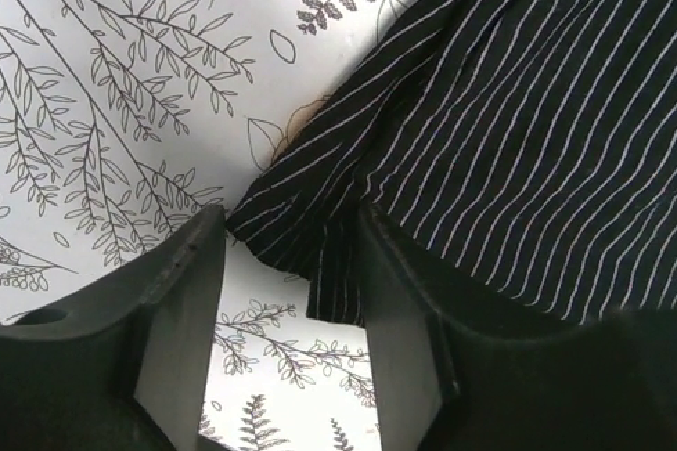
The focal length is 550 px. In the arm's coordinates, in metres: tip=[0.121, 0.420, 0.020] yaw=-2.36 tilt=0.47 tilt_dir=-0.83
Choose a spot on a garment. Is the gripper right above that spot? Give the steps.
Garment: pixel (539, 119)
Going straight down, the gripper lands at: (290, 214)
Gap right in the picture ≈ 0.064 m
Gap up in the picture ≈ 0.029 m
Picture right, in the arm's axes = (cos(yaw), sin(yaw)) = (cos(-2.36), sin(-2.36)) = (-0.710, -0.704)
Picture up, in the arm's axes = (-sin(yaw), cos(yaw)) = (0.704, -0.710)
Move = gap right × picture right + gap up × picture up = 0.064 × (-0.710, -0.704) + 0.029 × (0.704, -0.710) = (-0.025, -0.066) m
Goal = tip + move = (0.121, 0.420) + (-0.025, -0.066) = (0.096, 0.354) m
Length of the move = √((-0.025)² + (-0.066)²) = 0.071 m
Lined up (within 0.02 m)? 0.071 ≥ 0.02, so no
